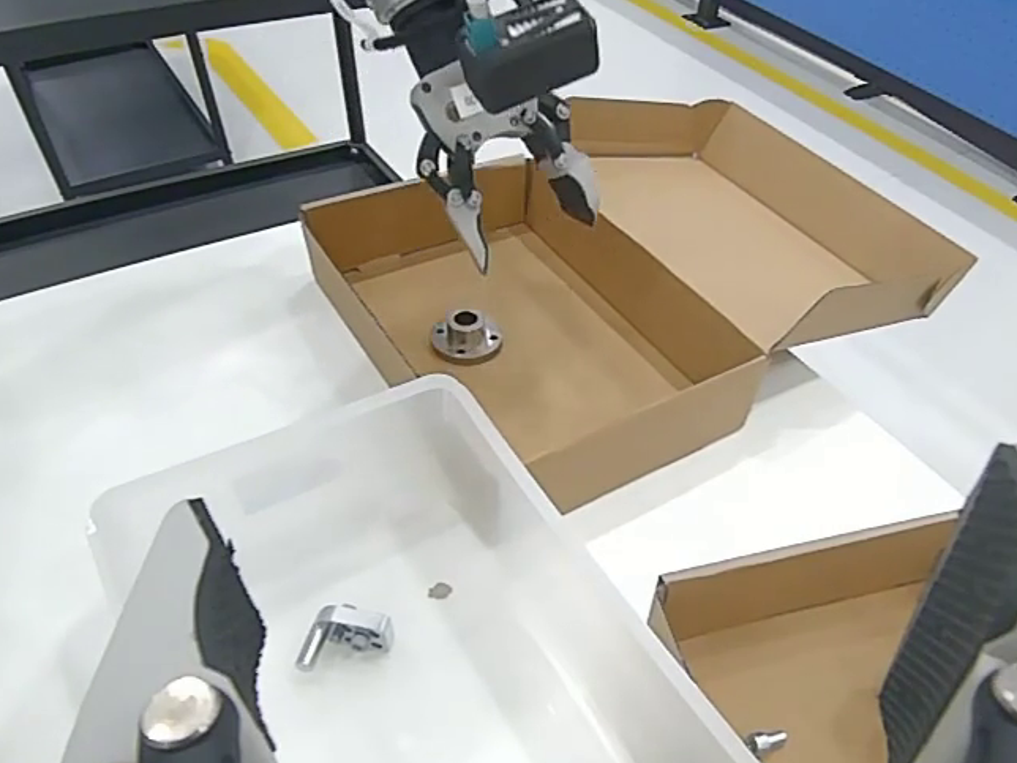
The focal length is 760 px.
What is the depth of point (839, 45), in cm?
228.5
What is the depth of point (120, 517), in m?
0.366
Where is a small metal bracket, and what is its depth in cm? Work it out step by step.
Pixel: (346, 634)
Edges: (304, 640), (388, 620)
Apparent size = sqrt((388 - 304)**2 + (640 - 620)**2) = 86 px
Real size ~ 4.5 cm
Depth = focal length * real size / apparent size = 760 * 4.5 / 86 = 39.8 cm
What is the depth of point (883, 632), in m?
0.445
